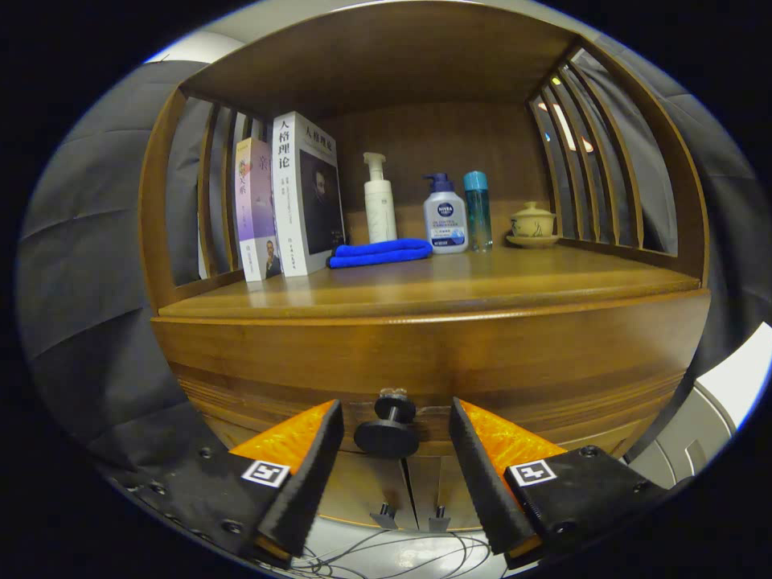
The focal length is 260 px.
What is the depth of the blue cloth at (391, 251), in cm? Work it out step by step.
Actual span: about 13.2 cm
Opposite edges: (330, 258), (431, 247)
Span in pixels = sqrt((431 - 330)^2 + (258 - 247)^2) = 102 px
Distance from the camera = focal length * actual span / span in pixels = 260 * 13.2 / 102 = 33.6 cm
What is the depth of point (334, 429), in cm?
11.4
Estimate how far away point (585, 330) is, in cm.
13.1
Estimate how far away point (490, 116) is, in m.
0.38
